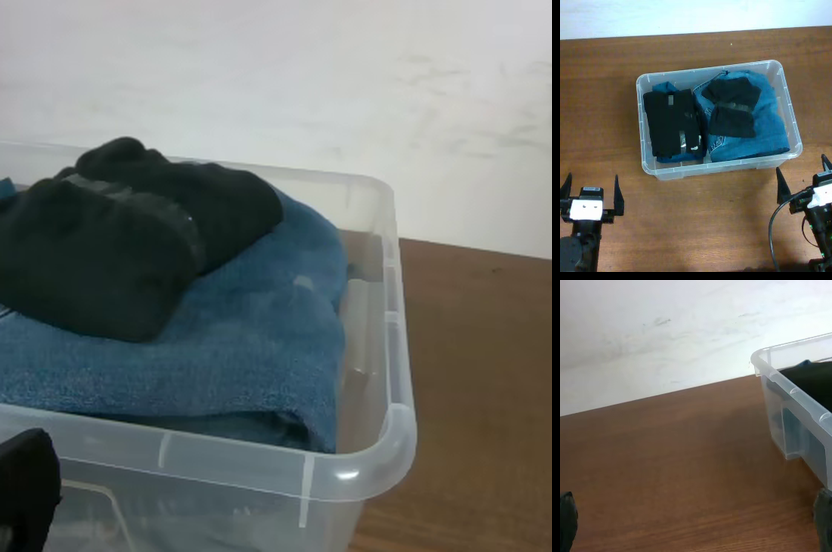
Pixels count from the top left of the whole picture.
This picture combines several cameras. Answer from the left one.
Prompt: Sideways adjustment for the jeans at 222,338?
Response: Roughly 1.2 inches to the left.

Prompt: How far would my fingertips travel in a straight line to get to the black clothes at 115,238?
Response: 6.5 inches, roughly.

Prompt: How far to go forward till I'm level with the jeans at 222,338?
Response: About 4.1 inches.

